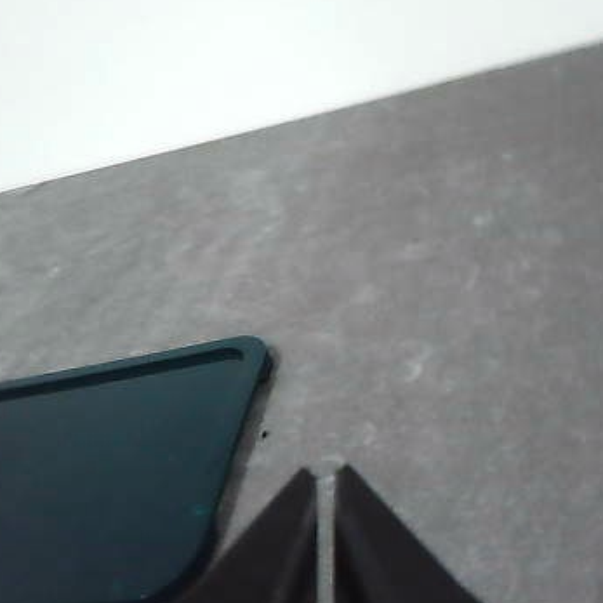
**Question:** 12 inches forward along the gripper axis — would that still leave it short of the dark flat tray at <49, 490>? (Y/N)
**Answer:** N

**Question:** How far do the fingertips need to slide left or right to match up with the dark flat tray at <49, 490>? Report lengths in inches.
**Answer:** left by 4.9 inches

